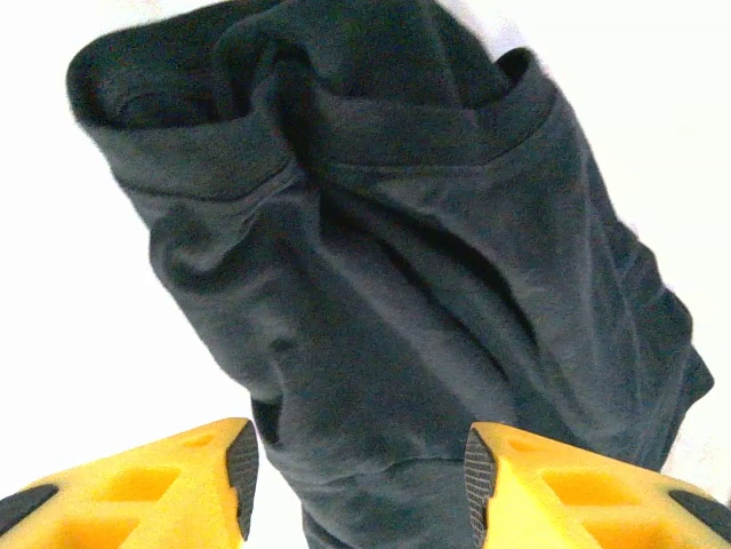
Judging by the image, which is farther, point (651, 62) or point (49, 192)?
point (651, 62)

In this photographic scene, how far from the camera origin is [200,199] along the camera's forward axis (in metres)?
0.123

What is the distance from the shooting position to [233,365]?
154 mm

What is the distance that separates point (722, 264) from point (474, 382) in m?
0.266

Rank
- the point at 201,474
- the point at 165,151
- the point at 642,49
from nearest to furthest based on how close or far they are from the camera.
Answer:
the point at 201,474 → the point at 165,151 → the point at 642,49

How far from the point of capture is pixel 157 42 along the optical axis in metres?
0.132

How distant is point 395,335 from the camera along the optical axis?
177 mm

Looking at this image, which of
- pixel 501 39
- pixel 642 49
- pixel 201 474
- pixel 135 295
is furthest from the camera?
pixel 642 49

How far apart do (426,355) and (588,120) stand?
0.494ft

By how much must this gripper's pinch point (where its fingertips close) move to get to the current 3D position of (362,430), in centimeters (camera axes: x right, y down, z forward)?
(0.1, 2.6, 8.4)

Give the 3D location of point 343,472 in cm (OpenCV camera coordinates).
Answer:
(-0.6, 7.8, 17.9)

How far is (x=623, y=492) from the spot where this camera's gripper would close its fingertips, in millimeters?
48

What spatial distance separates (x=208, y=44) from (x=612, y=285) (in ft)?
0.663

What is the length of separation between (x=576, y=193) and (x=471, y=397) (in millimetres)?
98

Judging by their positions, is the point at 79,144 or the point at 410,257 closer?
the point at 79,144

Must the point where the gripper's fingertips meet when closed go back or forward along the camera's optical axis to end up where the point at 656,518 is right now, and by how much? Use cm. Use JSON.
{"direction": "back", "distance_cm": 3.6}

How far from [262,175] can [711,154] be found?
30.3 cm

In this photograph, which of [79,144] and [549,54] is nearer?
[79,144]

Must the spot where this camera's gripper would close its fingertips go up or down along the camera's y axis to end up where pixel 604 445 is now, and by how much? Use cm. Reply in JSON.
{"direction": "down", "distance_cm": 5.3}

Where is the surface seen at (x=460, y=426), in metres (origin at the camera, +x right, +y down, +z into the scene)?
(0.048, 0.068, 0.208)

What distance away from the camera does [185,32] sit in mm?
136

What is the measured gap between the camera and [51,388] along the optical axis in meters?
0.154

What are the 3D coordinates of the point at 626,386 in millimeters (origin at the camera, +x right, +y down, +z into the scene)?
(130, 52, 216)

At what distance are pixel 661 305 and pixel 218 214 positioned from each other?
0.270m

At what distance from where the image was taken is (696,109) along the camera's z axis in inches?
10.42

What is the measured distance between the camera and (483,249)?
0.518 ft

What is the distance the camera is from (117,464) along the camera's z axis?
0.231 feet
